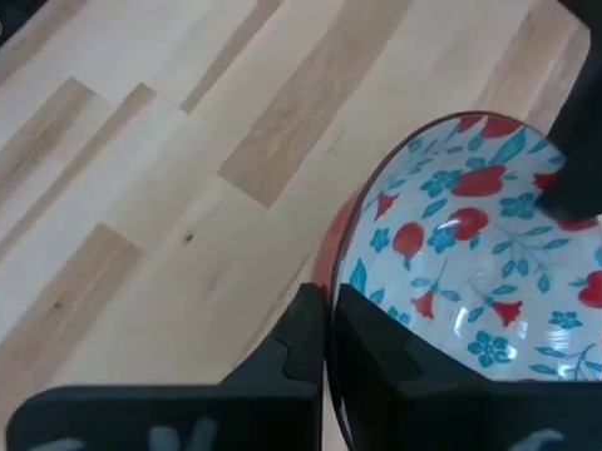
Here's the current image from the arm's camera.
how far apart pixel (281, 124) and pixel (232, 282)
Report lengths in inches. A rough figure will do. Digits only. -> 5
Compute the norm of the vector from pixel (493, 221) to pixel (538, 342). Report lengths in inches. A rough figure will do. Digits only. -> 2
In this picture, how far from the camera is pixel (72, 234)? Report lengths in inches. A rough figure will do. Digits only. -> 11
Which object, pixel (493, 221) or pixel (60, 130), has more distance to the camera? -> pixel (60, 130)
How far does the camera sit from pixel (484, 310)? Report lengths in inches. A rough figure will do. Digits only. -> 6
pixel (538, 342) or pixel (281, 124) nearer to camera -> pixel (538, 342)
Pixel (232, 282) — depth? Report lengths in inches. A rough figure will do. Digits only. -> 11
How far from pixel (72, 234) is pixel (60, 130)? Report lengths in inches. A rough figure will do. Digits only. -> 3
